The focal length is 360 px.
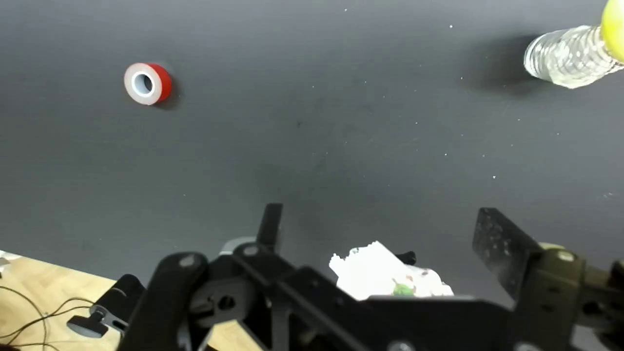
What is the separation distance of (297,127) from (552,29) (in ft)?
1.01

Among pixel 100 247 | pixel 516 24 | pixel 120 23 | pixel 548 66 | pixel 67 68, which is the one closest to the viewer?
pixel 548 66

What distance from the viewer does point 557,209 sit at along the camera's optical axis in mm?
460

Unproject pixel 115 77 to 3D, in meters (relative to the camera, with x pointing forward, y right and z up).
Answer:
(0.483, -0.268, 0.134)

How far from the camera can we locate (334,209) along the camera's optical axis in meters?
0.51

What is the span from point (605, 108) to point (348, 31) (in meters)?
0.31

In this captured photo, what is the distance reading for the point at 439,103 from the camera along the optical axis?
43.5 cm

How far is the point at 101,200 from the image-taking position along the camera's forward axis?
1.825 feet

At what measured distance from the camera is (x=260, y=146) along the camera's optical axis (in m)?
0.49

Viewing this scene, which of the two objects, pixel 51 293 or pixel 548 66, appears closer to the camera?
pixel 548 66

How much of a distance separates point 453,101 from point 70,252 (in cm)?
64.1

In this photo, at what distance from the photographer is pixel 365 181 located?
19.03 inches

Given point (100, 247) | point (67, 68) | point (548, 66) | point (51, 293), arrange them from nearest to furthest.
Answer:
1. point (548, 66)
2. point (67, 68)
3. point (100, 247)
4. point (51, 293)

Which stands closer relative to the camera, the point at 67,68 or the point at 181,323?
the point at 181,323

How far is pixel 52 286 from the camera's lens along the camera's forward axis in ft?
5.76

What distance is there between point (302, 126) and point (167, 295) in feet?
1.28

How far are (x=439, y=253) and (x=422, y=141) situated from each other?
0.550 ft

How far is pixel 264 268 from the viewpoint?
105 millimetres

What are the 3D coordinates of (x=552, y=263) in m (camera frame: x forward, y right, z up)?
(0.112, 0.074, -0.027)

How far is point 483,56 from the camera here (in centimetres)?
41.1

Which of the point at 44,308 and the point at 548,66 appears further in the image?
the point at 44,308

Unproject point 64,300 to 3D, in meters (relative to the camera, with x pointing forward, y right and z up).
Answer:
(1.768, -1.232, -0.608)

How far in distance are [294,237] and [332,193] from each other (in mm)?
92
